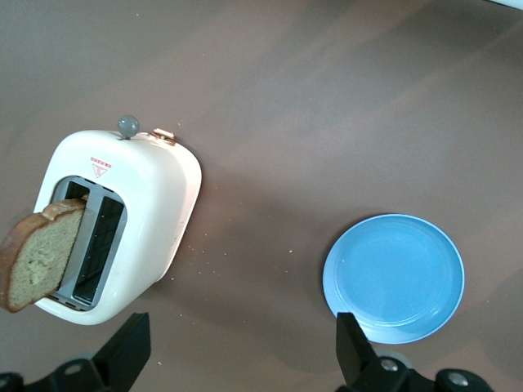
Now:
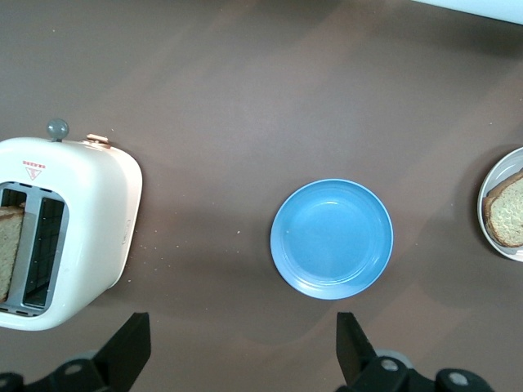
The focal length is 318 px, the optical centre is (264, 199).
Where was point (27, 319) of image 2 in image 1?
[74, 313]
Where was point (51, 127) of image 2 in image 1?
[121, 123]
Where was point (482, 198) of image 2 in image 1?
out of view
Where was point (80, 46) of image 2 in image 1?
[160, 33]
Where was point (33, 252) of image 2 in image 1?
[87, 248]
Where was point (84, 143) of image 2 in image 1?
[150, 138]
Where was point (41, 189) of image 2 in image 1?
[104, 188]
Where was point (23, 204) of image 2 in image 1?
[85, 198]
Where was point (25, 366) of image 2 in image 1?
[67, 337]
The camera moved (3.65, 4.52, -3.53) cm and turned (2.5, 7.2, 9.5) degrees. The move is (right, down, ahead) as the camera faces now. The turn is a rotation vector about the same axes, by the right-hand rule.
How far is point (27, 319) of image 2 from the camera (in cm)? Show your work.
Same point in image 1: (74, 313)
Lens distortion: small
Corrected for the turn = (74, 313) rotated by (-2.5, -7.2, -9.5) degrees = (37, 376)
Parallax in y = 376 - 319 = 57 px
Pixels from centre = 376 - 199 = 177 px
Depth = (focal length × move down - pixels from centre × move ahead) / parallax = (318 × 4.52 - 177 × (-3.53)) / 57 = (1437.36 - (-624.81)) / 57 = 2062.17 / 57 = 36.2 cm
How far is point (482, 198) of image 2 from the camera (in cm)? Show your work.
Same point in image 1: out of view, so can't triangulate
Depth by eye ≈ 52.6 cm
